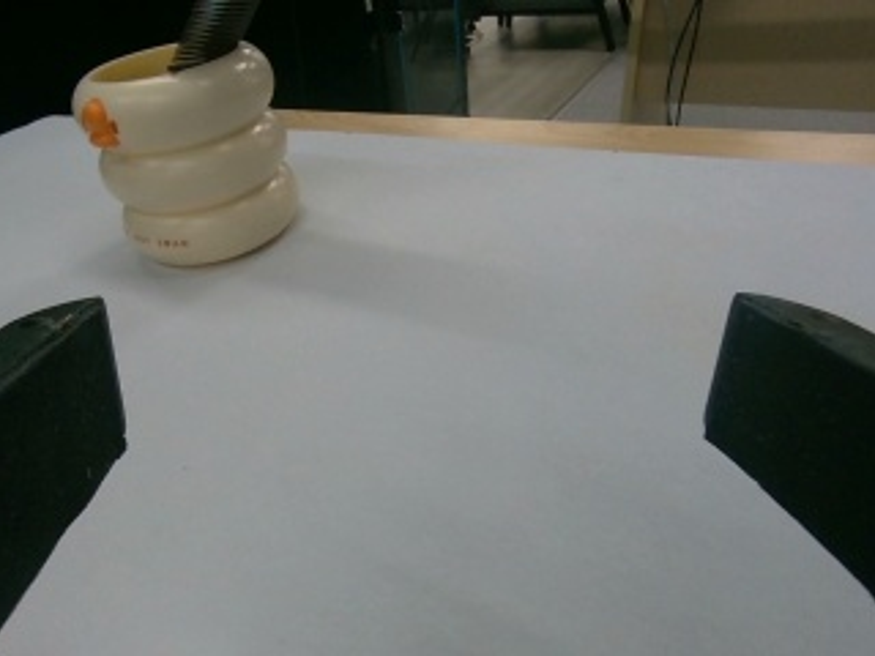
What's the minimum gripper opening that fits around the holder at pixel x=190, y=154 in centimetres? Use a full sentence. In reality, the holder at pixel x=190, y=154 is 9.7 cm wide.
Camera distance of the holder at pixel x=190, y=154 in centimetres? Use a full sentence. The range from the camera to the holder at pixel x=190, y=154 is 29.1 cm.
